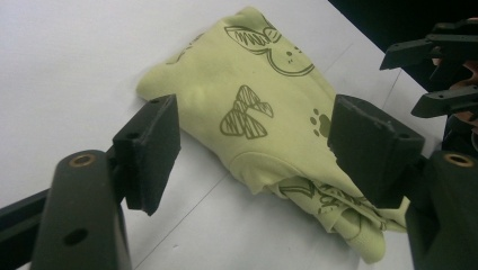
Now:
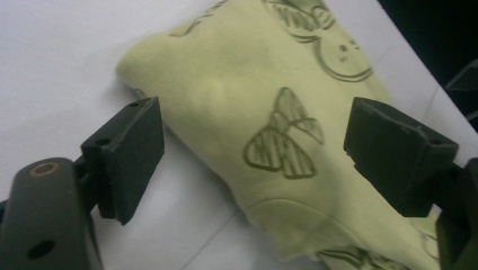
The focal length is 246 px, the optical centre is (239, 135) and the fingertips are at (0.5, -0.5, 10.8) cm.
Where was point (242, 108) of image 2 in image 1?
[216, 101]
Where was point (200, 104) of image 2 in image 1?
[189, 102]
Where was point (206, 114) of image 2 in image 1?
[194, 108]
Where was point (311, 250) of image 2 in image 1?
[272, 183]
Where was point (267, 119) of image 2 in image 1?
[232, 105]
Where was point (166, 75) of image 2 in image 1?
[167, 88]
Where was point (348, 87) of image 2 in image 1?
[296, 80]
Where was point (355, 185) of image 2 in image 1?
[295, 139]
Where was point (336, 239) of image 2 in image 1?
[285, 172]
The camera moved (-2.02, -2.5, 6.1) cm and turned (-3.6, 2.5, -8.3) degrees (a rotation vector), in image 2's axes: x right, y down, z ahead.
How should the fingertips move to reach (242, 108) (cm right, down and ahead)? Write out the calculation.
Same point in image 1: (216, 101)
Lens distortion: small
Without the rotation = (216, 101) rotated by (3.6, -2.5, 8.3) degrees = (211, 81)
Disparity in x = 211 - 242 = -31 px
Pixels from centre = 211 - 239 = -28 px
Depth = (focal length × move right - pixels from centre × move ahead) / disparity = (246 × (-2.02) - (-28) × 6.1) / (-31) = (-496.92 - (-170.8)) / (-31) = -326.12 / (-31) = 10.5 cm
Right of the camera = (x - centre x) × depth / focal length = (242 - 239) × 10.5 / 246 = 0.1 cm
Down from the camera = (y - centre y) × depth / focal length = (108 - 135) × 10.5 / 246 = -1.2 cm
Offset = (right, down, depth) - fingertips = (0.1, -1.2, 10.5) - (0.5, -0.5, 10.8) = (-0.4, -0.7, -0.3) cm
Between the fingers? yes
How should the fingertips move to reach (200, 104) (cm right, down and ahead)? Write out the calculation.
Same point in image 1: (189, 102)
Lens distortion: small
Without the rotation = (189, 102) rotated by (3.6, -2.5, 8.3) degrees = (184, 78)
Disparity in y = 78 - 104 = -26 px
Pixels from centre = 78 - 135 = -57 px
Depth = (focal length × move down - pixels from centre × move ahead) / disparity = (246 × (-2.5) - (-57) × 6.1) / (-26) = (-615 - (-347.7)) / (-26) = -267.3 / (-26) = 10.3 cm
Right of the camera = (x - centre x) × depth / focal length = (200 - 239) × 10.3 / 246 = -1.6 cm
Down from the camera = (y - centre y) × depth / focal length = (104 - 135) × 10.3 / 246 = -1.3 cm
Offset = (right, down, depth) - fingertips = (-1.6, -1.3, 10.3) - (0.5, -0.5, 10.8) = (-2.1, -0.8, -0.5) cm
Between the fingers? maybe
